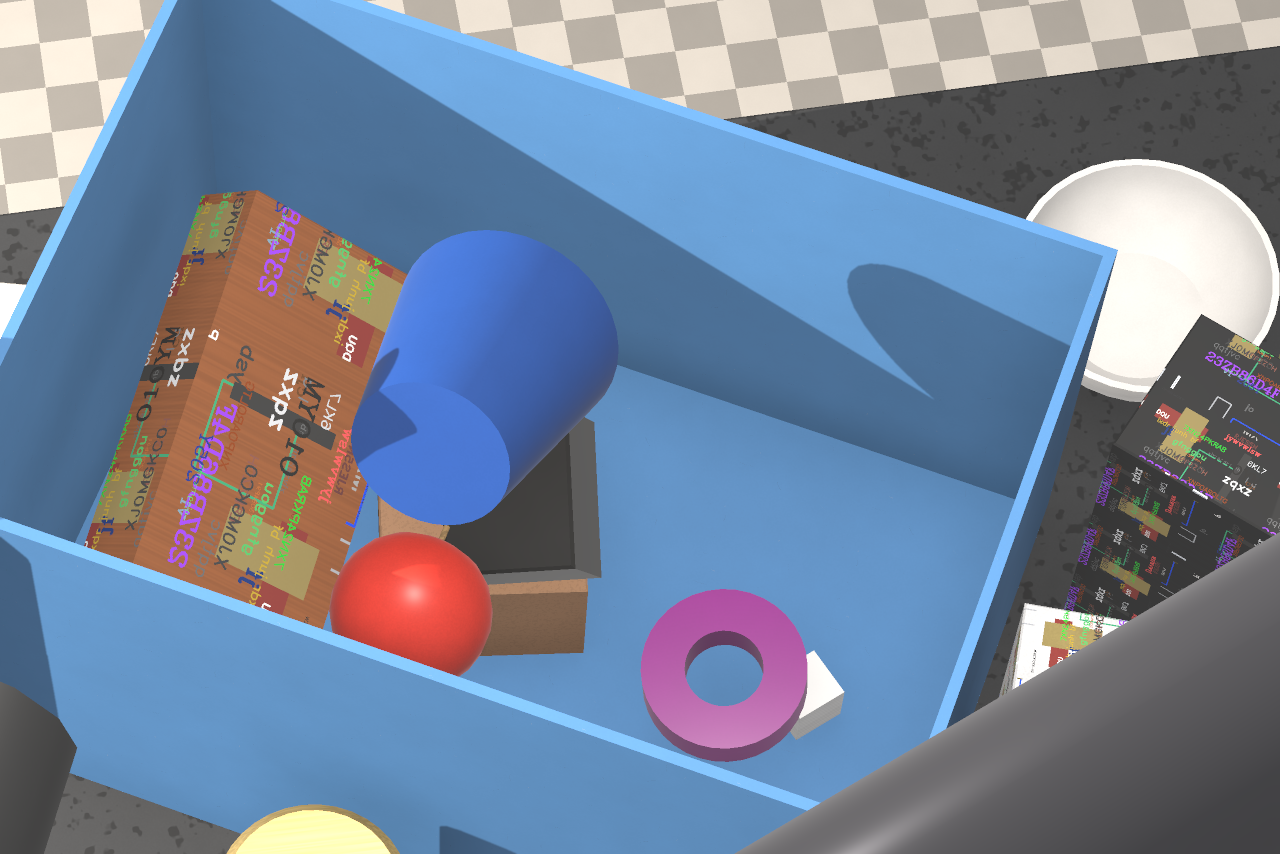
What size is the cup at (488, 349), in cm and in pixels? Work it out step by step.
True size ≈ 11.6 cm
Edge pixels: (363, 477), (573, 264)
Size in the image = √((573 − 363)² + (477 − 264)²) = 299 px
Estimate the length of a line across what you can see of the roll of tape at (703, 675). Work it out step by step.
True size ≈ 6.7 cm
Edge pixels: (641, 675), (807, 675)
Size in the image = 807 − 641 = 166 px
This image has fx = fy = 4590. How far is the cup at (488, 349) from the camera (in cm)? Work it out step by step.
Depth = focal length × true size / size in the image = 4590 × 11.6 / 299 = 178.1 cm
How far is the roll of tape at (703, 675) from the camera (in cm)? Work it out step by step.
Depth = focal length × true size / size in the image = 4590 × 6.7 / 166 = 185.3 cm
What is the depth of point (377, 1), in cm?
293.9
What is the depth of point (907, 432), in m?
1.925
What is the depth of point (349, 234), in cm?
194.8
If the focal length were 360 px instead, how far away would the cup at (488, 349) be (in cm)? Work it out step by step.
Depth = focal length × true size / size in the image = 360 × 11.6 / 299 = 14.0 cm
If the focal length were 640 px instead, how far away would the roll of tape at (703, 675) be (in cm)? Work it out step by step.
Depth = focal length × true size / size in the image = 640 × 6.7 / 166 = 25.8 cm
